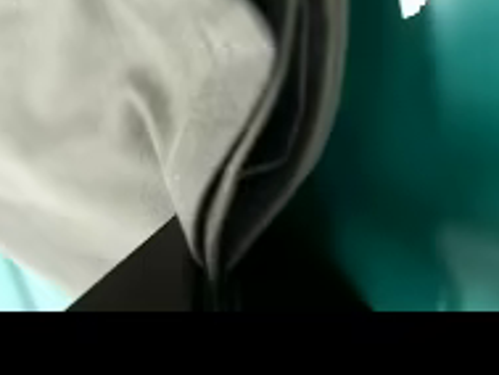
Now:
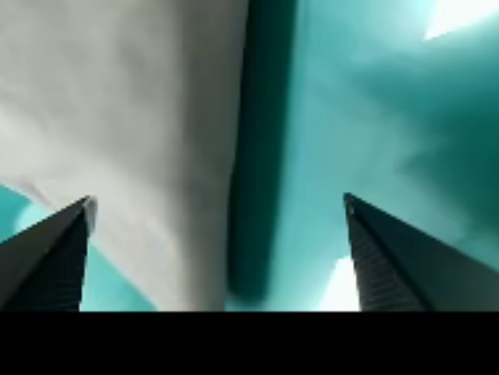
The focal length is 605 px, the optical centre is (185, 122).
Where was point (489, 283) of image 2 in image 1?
on the gripper
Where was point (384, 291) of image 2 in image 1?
on the gripper
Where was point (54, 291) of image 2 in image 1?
on the gripper
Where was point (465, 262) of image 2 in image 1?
on the gripper
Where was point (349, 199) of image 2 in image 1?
on the gripper
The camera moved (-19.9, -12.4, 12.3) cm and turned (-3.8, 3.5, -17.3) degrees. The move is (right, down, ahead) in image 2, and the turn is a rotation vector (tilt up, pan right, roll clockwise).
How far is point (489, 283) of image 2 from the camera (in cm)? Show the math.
Match in image 1: it moves with the camera, so can't triangulate
Depth ~ 11.1 cm
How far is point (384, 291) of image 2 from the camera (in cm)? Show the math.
Match in image 1: it moves with the camera, so can't triangulate
Depth ~ 13.8 cm
